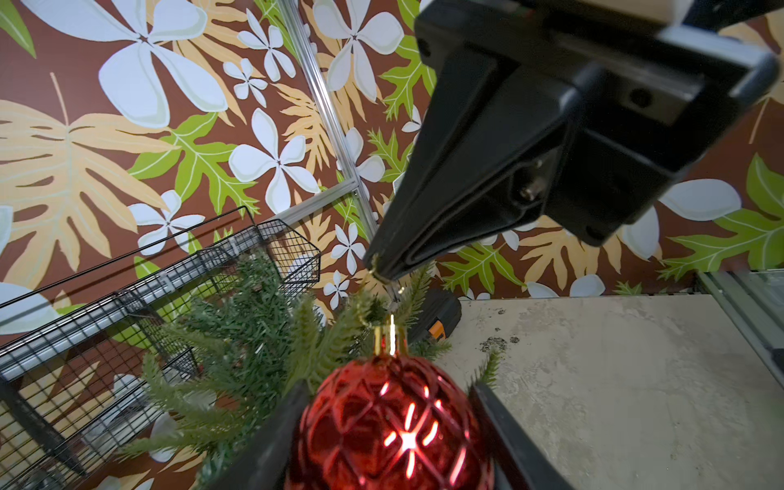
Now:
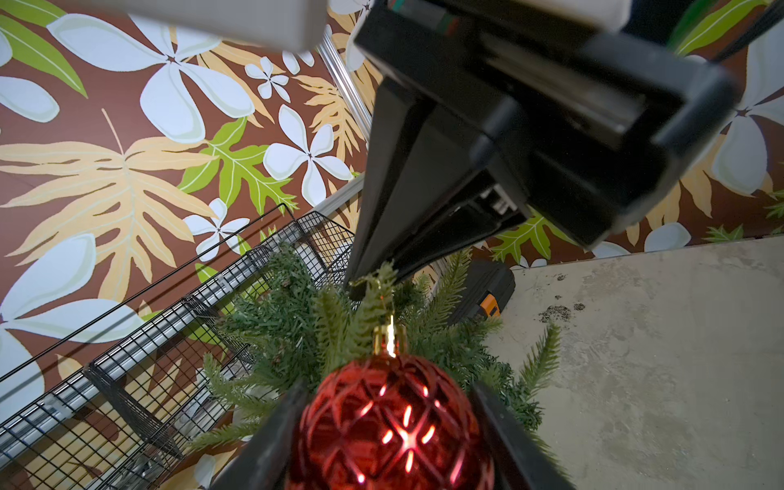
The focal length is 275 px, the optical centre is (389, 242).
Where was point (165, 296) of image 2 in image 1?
[90, 288]
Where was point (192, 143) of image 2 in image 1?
[152, 128]
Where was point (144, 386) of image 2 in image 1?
[46, 391]
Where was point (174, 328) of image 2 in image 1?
[97, 326]
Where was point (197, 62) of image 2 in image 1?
[172, 48]
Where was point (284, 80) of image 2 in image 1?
[263, 85]
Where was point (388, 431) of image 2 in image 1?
moved
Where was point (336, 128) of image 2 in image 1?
[309, 140]
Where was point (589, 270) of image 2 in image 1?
[524, 307]
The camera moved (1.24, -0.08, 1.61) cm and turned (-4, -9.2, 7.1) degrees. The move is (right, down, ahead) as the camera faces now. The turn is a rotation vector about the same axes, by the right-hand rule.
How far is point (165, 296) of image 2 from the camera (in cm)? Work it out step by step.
Match in image 1: (90, 288)
Lens distortion: small
Without the rotation = (90, 288) rotated by (4, 9.2, -7.1) degrees = (181, 292)
Disparity in x = 181 - 165 = 16 px
Pixels from centre = 181 - 389 = -208 px
Depth = (focal length * move right - pixels from centre * move ahead) / disparity = (275 * 1.24 - (-208) * 1.61) / 16 = (341 - (-334.88)) / 16 = 675.88 / 16 = 42.2 cm
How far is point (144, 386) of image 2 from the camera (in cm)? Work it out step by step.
Match in image 1: (46, 391)
Lens distortion: small, but non-square pixels can throw off triangulation
Depth by eye ≈ 38.3 cm
